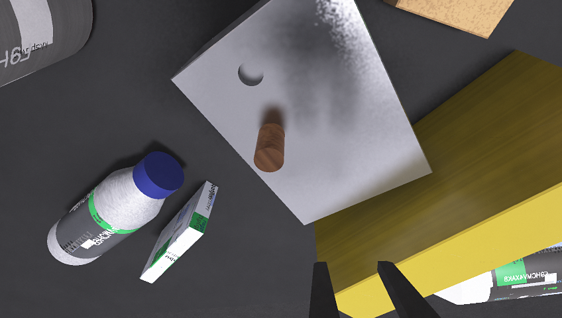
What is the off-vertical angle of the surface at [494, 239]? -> 90 degrees
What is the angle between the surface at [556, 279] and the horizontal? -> 14 degrees
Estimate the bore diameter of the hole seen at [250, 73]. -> 0.010 metres
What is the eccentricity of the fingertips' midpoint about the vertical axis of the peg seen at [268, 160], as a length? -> 0.039 metres
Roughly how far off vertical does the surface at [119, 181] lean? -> 26 degrees
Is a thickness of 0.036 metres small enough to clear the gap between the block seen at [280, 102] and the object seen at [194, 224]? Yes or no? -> yes
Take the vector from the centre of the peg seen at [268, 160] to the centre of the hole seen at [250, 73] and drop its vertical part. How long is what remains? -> 0.030 metres
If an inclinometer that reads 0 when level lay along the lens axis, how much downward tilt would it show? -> 54 degrees
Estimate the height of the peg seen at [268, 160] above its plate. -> 0.020 metres
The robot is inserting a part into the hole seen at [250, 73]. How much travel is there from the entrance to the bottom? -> 0.005 metres
